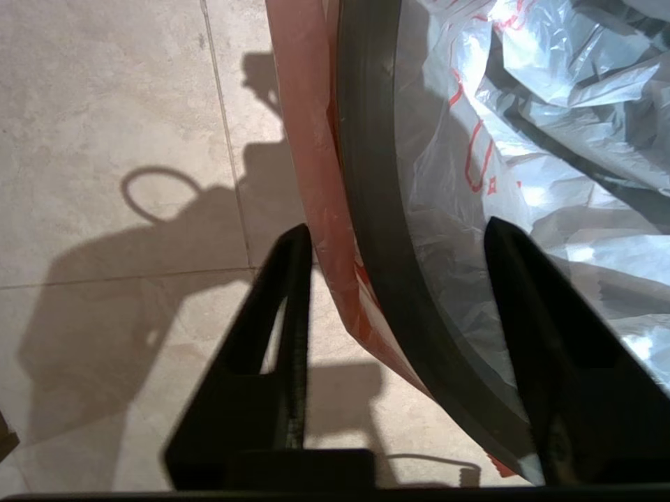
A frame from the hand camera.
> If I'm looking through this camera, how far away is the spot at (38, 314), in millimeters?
around 464 millimeters
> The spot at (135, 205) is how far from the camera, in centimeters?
around 42.5 centimeters
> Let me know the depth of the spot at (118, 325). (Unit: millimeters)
around 465 millimeters
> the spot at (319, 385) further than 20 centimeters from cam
yes
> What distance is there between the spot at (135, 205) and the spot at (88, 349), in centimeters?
around 16.7 centimeters
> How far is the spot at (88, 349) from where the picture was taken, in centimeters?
around 47.5 centimeters
